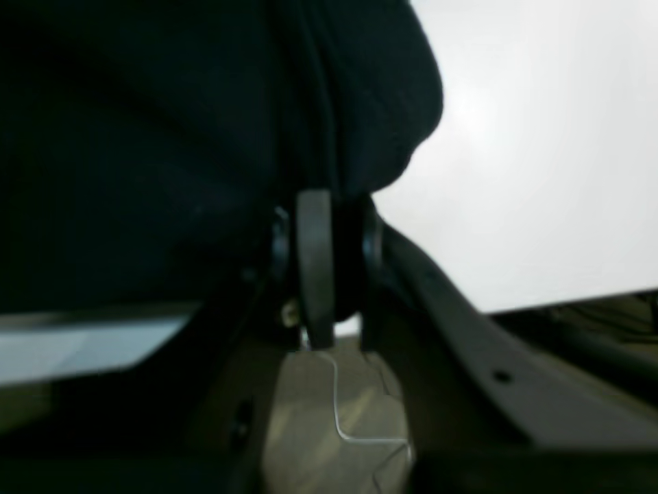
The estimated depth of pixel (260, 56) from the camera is 0.118 m.
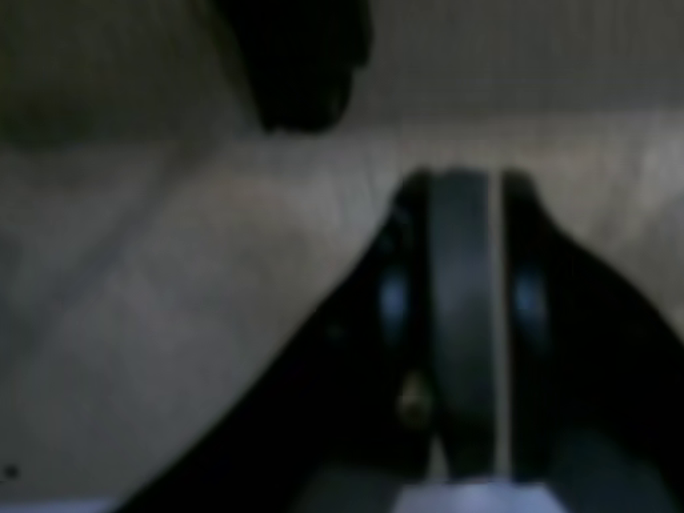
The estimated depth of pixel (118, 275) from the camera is 0.904 m.
